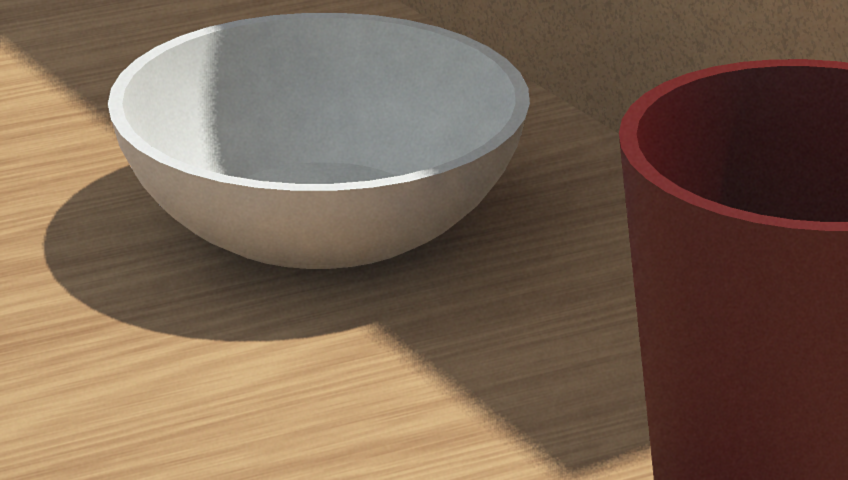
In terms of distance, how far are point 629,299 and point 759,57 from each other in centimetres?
6.2

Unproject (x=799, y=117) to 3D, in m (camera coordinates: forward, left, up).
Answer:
(0.507, -0.067, 0.022)

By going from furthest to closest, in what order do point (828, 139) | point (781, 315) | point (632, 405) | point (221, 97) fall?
1. point (221, 97)
2. point (632, 405)
3. point (828, 139)
4. point (781, 315)

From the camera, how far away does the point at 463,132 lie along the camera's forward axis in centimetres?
62.7

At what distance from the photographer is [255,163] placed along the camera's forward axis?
24.97 inches

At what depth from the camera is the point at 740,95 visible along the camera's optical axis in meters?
0.504

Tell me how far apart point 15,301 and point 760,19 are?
16.9 cm

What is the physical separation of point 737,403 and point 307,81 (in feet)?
0.653

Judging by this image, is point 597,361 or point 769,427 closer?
point 769,427

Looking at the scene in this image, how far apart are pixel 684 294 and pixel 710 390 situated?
0.060 feet

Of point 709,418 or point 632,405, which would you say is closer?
point 709,418

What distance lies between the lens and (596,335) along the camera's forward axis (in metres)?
0.577

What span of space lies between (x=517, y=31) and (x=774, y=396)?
23.4cm

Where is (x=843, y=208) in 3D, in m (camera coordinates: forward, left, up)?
(0.511, -0.076, 0.006)

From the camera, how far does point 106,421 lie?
0.547m

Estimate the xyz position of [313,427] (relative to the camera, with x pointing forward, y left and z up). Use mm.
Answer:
(545, 21, -36)

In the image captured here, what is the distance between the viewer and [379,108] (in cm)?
64.1

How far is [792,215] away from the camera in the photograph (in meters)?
0.513

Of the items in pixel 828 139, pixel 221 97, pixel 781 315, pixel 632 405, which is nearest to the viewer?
pixel 781 315

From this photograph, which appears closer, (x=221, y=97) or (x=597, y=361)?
(x=597, y=361)

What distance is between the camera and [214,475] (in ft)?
1.738

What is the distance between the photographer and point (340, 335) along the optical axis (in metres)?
0.576

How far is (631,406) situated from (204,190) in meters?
0.097
